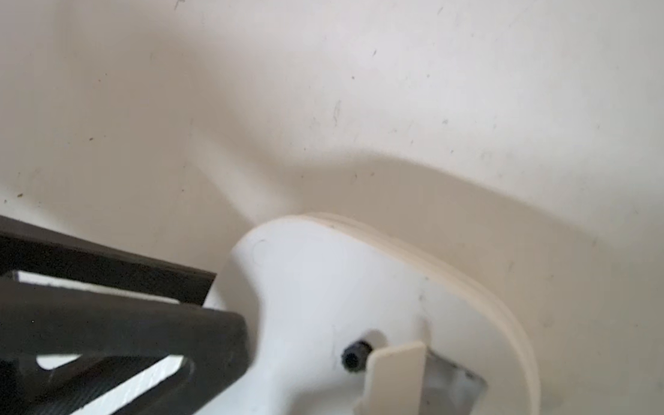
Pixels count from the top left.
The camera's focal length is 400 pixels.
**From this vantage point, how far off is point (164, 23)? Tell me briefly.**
From the lens, point (164, 23) is about 17.5 cm away.

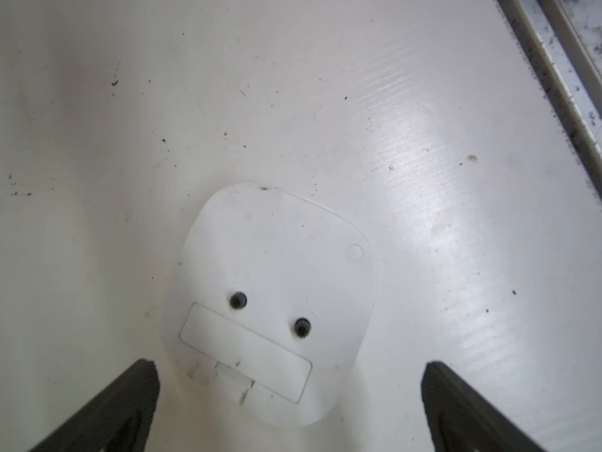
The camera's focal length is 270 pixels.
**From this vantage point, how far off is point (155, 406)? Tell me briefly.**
From the lens, point (155, 406) is about 9.5 cm away.

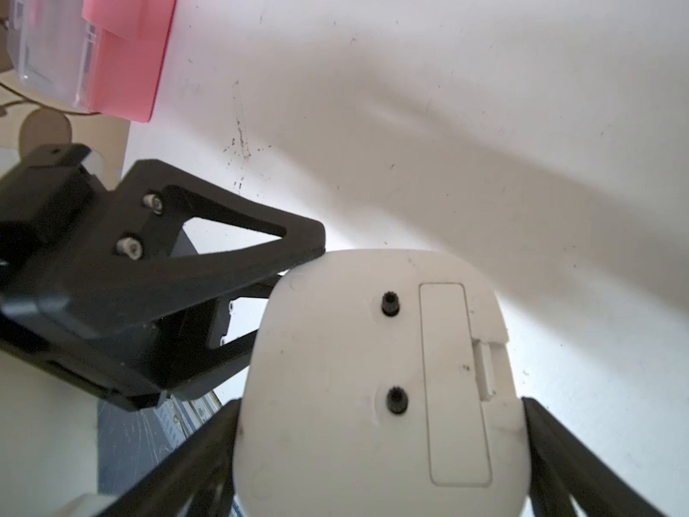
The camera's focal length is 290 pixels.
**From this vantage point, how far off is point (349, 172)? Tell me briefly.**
From the lens, point (349, 172) is about 22.7 cm away.

